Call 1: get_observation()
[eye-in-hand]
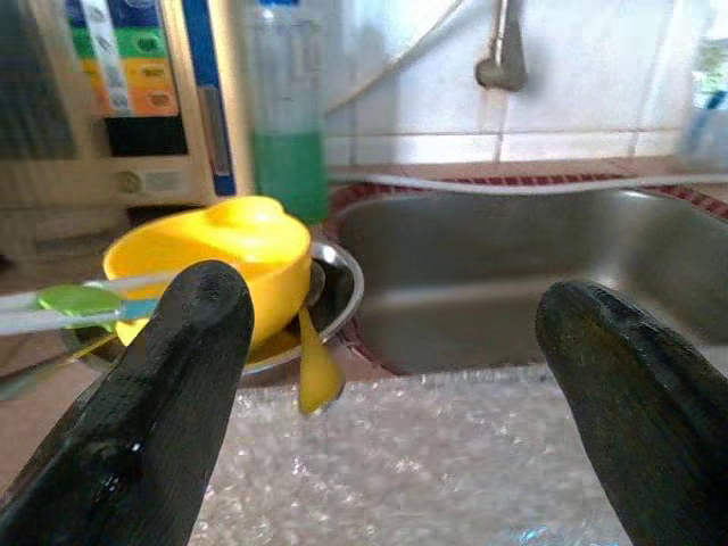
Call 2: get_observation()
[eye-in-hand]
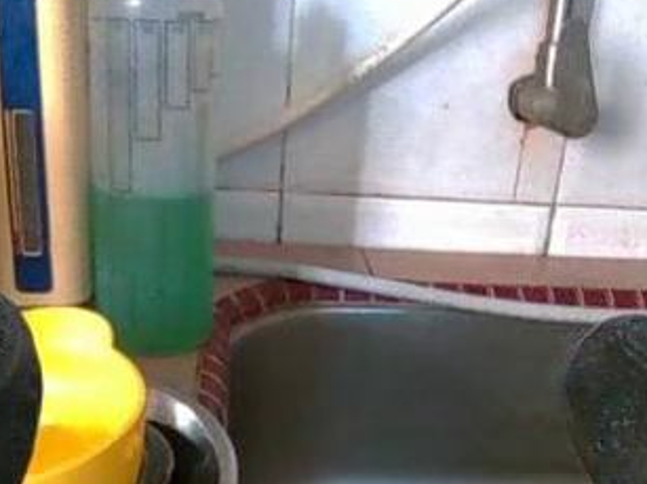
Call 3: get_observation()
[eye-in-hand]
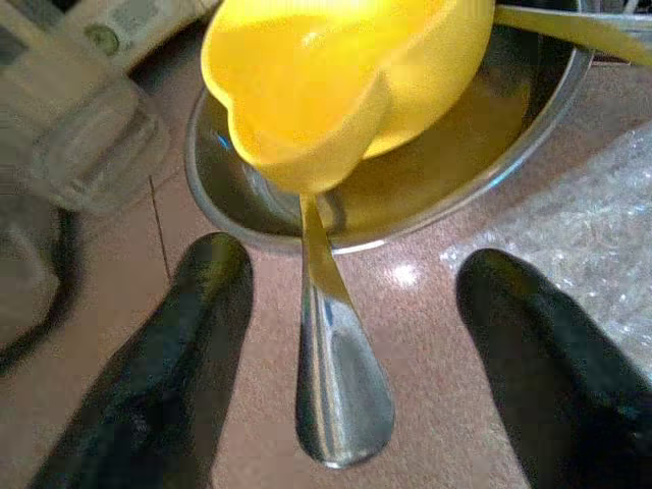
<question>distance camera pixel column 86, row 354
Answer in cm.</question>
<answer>20.6</answer>
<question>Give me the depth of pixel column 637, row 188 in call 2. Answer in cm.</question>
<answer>61.9</answer>
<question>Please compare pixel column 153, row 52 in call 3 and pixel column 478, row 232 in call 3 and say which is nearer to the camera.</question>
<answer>pixel column 478, row 232 in call 3</answer>
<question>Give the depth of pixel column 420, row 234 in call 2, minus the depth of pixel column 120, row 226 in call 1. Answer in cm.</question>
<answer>24.8</answer>
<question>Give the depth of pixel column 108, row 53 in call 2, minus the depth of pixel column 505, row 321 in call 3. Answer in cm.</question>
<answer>29.5</answer>
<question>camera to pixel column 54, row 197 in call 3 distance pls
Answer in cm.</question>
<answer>22.6</answer>
